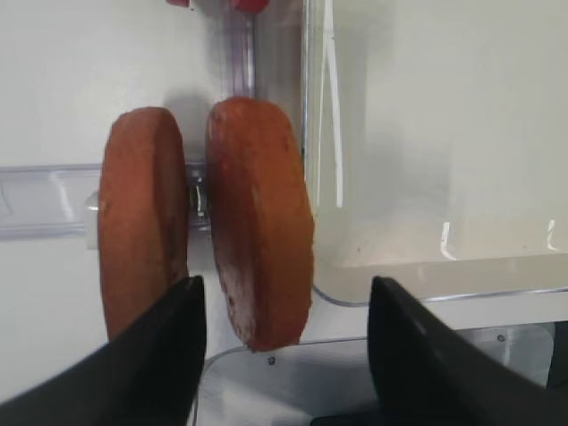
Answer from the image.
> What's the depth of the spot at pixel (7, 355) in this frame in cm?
Approximately 23.0 centimeters.
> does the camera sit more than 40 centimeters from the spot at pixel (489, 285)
nope
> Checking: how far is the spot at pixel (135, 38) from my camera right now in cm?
Maybe 19.1 centimeters.
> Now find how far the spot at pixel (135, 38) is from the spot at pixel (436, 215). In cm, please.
It's about 17.3 centimeters.
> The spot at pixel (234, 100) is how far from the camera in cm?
I'd estimate 15.0 centimeters.
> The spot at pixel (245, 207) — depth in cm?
Maybe 13.0 centimeters.
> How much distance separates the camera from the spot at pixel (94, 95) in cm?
Estimated at 19.6 centimeters.
